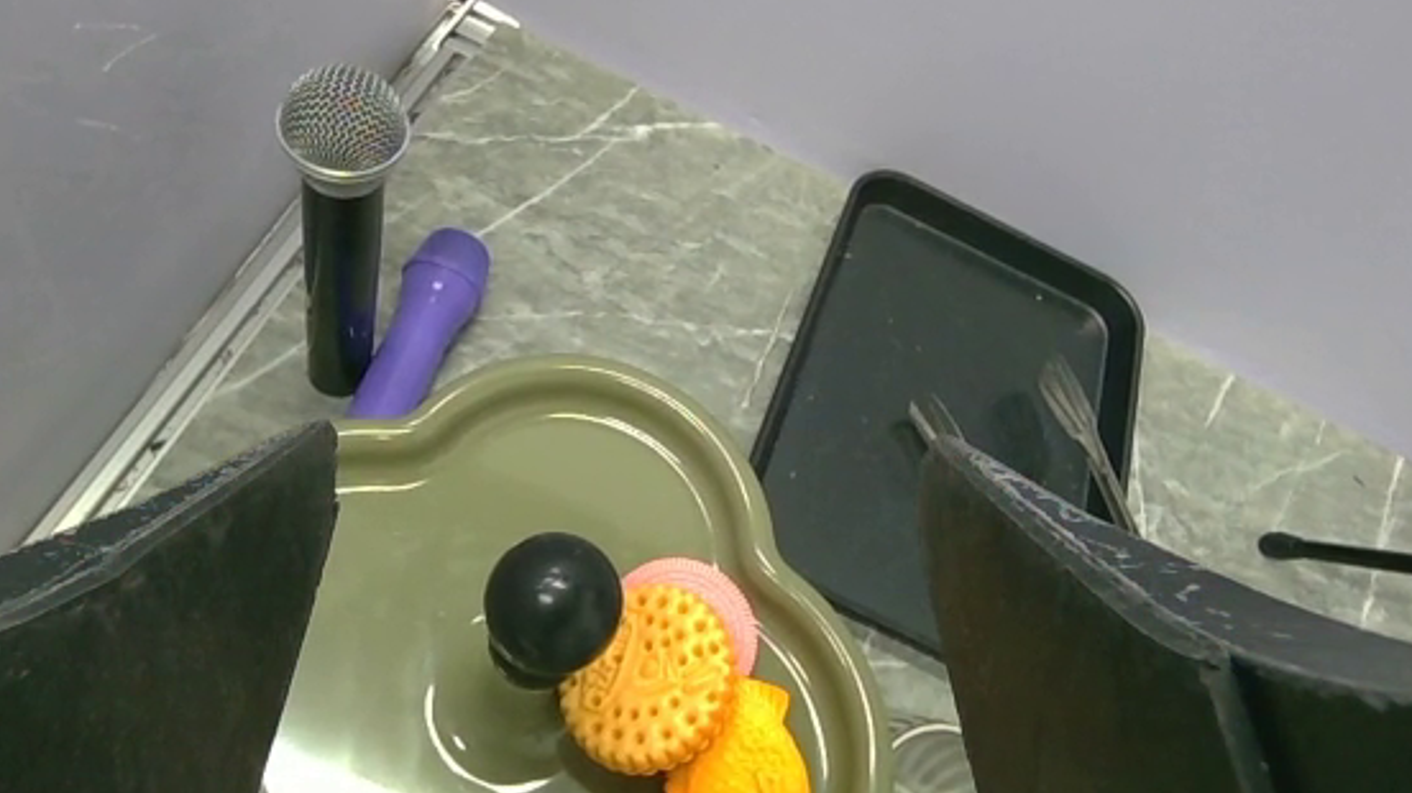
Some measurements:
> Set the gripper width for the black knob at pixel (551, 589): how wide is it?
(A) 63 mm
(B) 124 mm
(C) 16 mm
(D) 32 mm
D
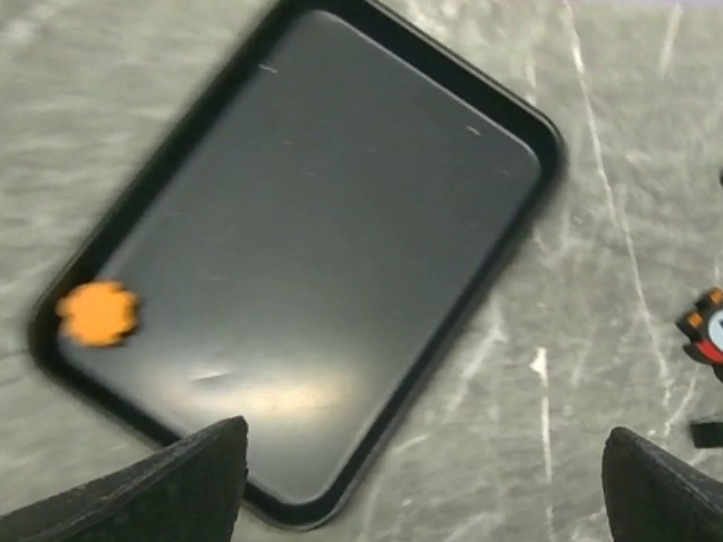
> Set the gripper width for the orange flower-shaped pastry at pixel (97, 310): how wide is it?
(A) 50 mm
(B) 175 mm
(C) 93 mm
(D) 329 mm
A
